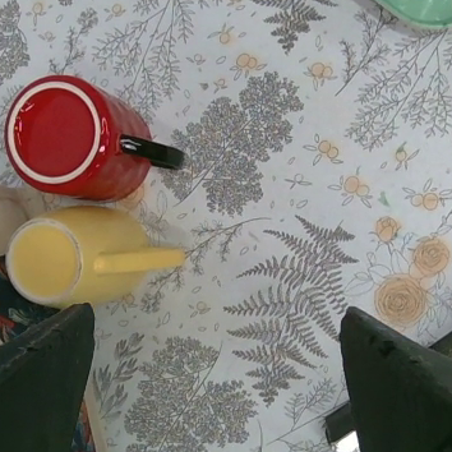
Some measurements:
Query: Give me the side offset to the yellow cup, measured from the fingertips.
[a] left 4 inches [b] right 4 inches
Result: [a] left 4 inches
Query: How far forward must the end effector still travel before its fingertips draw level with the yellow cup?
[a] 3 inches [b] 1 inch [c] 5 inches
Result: [c] 5 inches
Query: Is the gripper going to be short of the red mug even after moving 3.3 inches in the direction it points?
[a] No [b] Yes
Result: [b] Yes
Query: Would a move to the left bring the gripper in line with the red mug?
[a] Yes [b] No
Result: [a] Yes
